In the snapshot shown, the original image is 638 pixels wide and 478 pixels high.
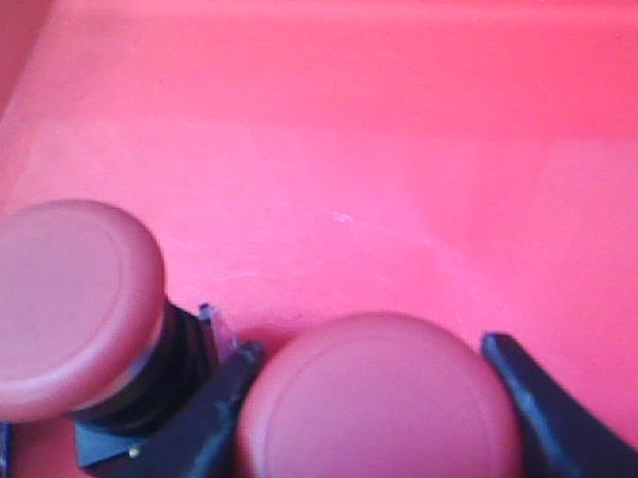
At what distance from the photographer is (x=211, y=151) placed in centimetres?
22.0

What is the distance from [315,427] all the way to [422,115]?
0.145 m

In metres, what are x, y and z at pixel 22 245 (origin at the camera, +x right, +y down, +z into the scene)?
(-0.049, 0.001, 0.122)

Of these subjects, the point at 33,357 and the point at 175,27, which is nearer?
the point at 33,357

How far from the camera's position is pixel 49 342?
114mm

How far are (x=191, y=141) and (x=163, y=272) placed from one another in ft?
0.357

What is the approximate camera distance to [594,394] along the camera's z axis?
17.5cm

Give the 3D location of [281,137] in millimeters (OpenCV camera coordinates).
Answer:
(-12, -32, 219)

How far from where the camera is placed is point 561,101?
21.2 cm

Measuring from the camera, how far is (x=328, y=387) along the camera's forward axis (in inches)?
3.65

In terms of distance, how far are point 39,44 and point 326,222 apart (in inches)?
4.92

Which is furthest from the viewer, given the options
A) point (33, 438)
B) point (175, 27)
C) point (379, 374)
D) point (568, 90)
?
point (175, 27)

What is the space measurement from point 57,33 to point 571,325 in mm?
196

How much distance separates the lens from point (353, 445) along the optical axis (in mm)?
88

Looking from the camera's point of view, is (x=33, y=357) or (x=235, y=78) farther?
(x=235, y=78)

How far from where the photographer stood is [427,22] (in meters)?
0.232

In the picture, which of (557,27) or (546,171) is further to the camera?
(557,27)

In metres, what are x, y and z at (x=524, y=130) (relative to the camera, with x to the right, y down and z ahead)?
(0.063, -0.033, 0.210)

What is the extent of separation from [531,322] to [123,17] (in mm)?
173

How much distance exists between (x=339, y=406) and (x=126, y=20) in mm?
198

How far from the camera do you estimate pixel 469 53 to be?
0.736 ft

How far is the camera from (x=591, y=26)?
223mm

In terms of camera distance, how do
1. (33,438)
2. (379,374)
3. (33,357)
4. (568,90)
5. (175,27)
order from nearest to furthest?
(379,374), (33,357), (33,438), (568,90), (175,27)
